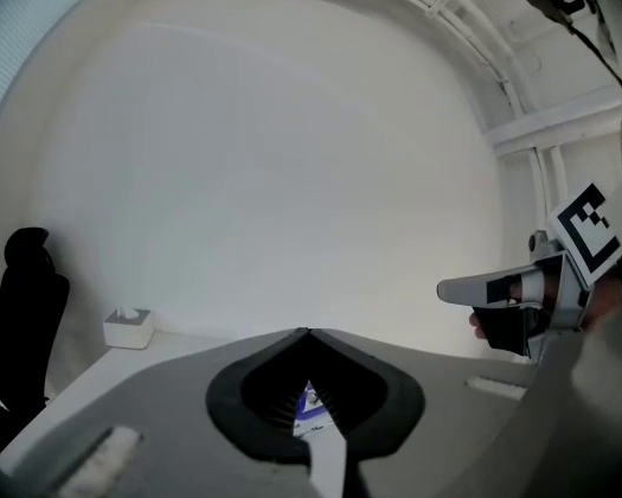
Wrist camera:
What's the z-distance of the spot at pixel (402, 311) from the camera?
Looks like 665 mm.
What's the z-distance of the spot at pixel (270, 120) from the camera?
Looks like 490 mm.
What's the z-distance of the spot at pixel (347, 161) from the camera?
Looks like 573 mm.
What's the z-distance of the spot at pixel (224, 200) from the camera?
Looks like 465 mm.
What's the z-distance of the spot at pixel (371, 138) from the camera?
Looks like 601 mm.
